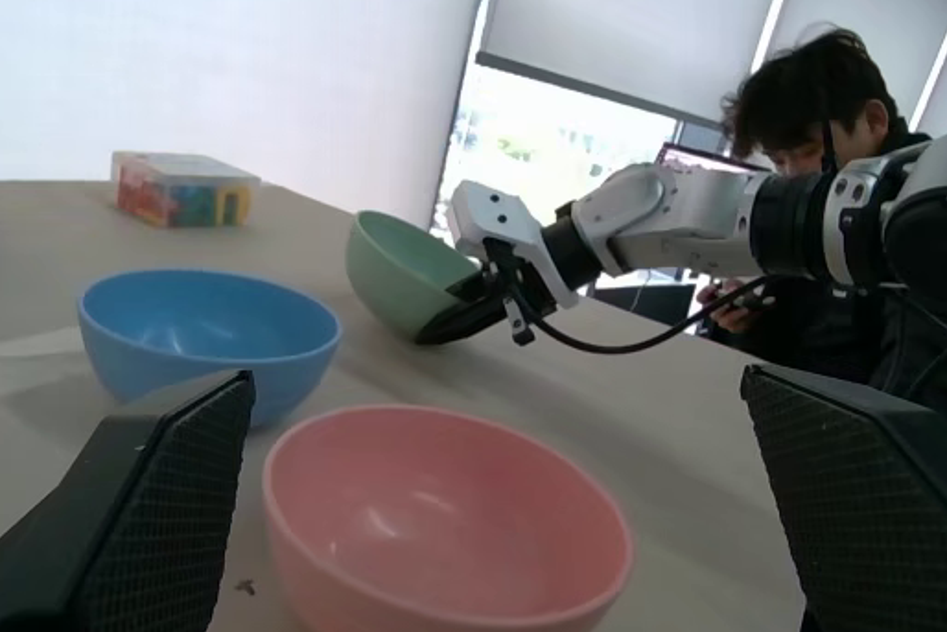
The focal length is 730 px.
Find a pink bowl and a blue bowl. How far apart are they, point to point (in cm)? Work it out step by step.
Pink bowl: at (448, 555), depth ≈ 30.9 cm
Blue bowl: at (157, 327), depth ≈ 42.3 cm
Gap across the image ≈ 19.5 cm
Depth gap = 42.3 - 30.9 = 11.4 cm
Straight-line distance = √(gap across the image² + depth gap²) = √(19.5² + 11.4²) = 22.6 cm
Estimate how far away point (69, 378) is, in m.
0.393
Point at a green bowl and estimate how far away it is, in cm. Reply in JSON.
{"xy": [404, 269], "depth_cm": 51.5}
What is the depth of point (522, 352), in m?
0.571
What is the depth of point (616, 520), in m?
0.277
